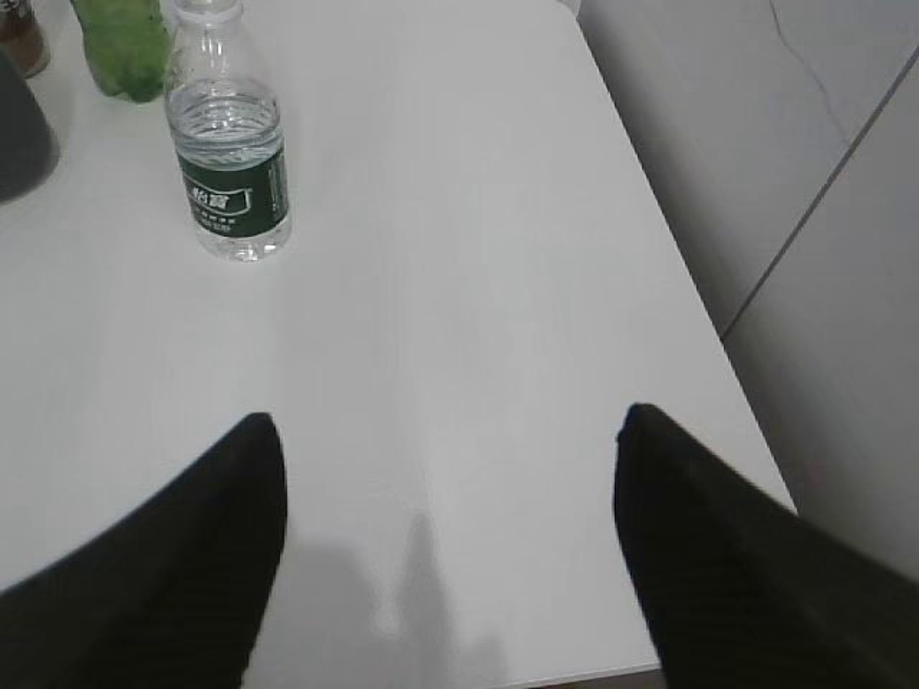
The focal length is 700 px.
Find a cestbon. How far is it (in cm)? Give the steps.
Pixel: (231, 151)
Opposite edges: (173, 141), (280, 114)
Apparent size = √((280 - 173)² + (141 - 114)²) = 110 px
Actual size ≈ 5.9 cm
Distance = focal length × actual size / apparent size = 700 × 5.9 / 110 = 37.5 cm
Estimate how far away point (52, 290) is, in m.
0.422
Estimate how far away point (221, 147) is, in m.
0.385
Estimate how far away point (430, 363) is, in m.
0.413
